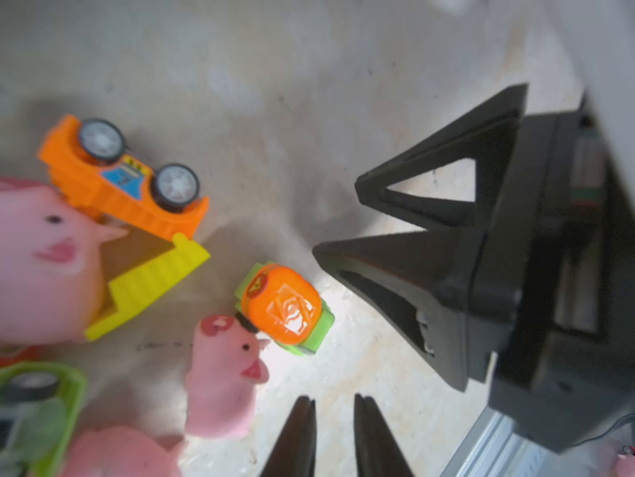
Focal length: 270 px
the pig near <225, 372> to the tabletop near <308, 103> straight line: 12 cm
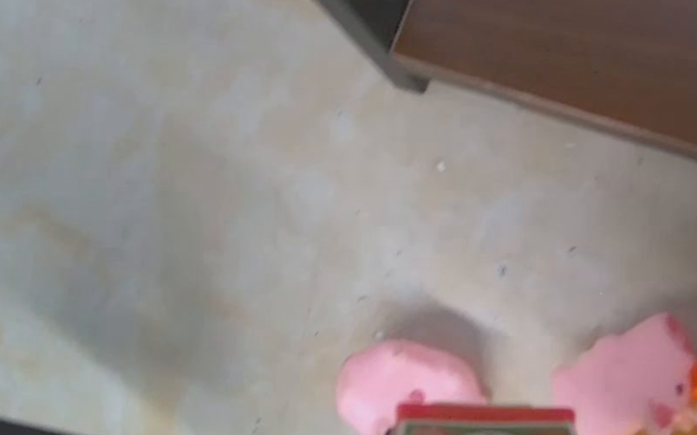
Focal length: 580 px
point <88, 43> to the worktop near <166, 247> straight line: 11 cm
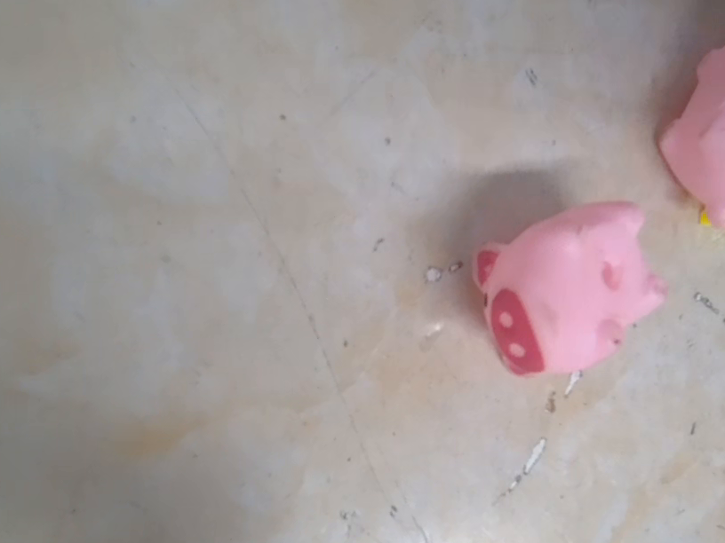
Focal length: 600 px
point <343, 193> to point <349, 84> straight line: 2 cm
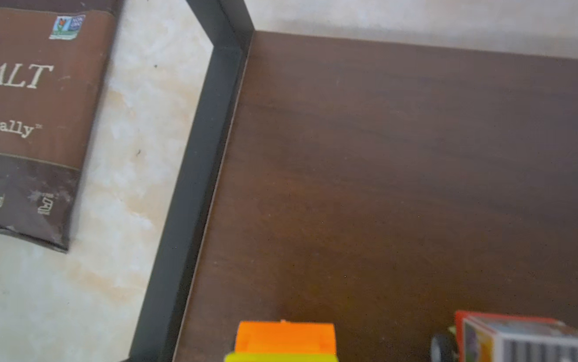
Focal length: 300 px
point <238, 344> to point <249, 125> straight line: 9 cm
